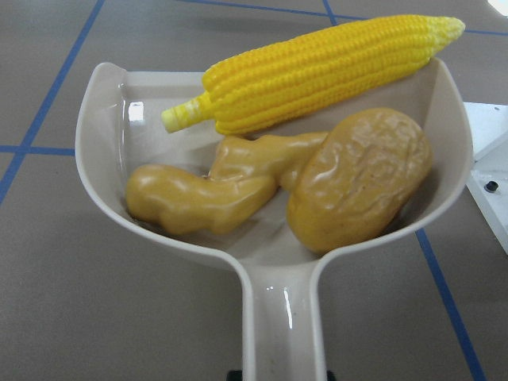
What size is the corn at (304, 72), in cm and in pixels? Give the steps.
Real size ≈ 20.0 cm
Endpoints: (162, 121), (459, 20)
Size in pixels = √((459 - 162)² + (121 - 20)²) = 314 px
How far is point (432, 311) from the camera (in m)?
0.31
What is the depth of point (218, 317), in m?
0.28
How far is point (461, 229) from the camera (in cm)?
37.0
